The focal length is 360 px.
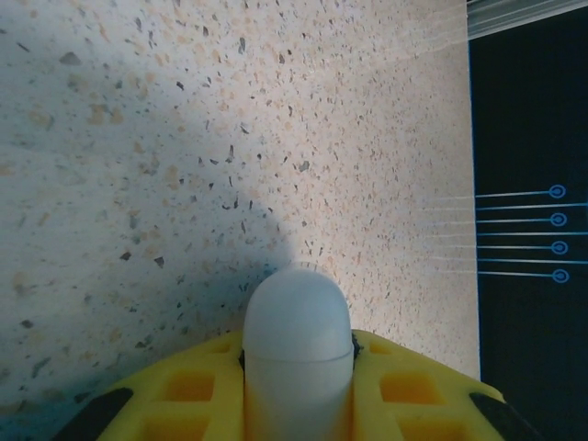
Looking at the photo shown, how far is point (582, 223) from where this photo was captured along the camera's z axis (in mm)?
447

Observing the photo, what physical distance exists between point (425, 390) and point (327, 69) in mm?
129

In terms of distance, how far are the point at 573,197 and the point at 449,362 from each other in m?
0.299

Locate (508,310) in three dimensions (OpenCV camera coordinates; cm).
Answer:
(29.7, 12.6, 49.0)

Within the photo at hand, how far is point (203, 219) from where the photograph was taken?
94 mm

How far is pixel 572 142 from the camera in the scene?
454 millimetres

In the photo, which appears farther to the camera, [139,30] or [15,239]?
[139,30]

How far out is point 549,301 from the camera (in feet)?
1.522

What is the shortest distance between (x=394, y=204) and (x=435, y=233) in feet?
0.325

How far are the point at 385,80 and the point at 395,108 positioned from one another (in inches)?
0.82

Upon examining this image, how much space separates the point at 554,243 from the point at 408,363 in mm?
505

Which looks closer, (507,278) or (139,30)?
(139,30)

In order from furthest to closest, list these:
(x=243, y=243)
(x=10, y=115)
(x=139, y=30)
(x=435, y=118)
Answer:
(x=435, y=118), (x=243, y=243), (x=139, y=30), (x=10, y=115)

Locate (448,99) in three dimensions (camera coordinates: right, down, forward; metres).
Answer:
(0.153, -0.119, 0.352)

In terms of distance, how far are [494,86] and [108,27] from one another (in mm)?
559

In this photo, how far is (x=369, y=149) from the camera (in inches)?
7.31

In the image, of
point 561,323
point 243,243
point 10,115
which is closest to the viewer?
point 10,115

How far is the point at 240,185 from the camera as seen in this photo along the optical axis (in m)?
0.106

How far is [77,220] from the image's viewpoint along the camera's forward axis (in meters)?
0.069

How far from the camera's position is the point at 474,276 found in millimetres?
437

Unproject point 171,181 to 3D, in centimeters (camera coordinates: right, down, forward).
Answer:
(-3.0, -0.9, 8.6)

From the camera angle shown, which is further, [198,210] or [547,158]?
[547,158]

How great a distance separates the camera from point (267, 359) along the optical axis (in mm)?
63
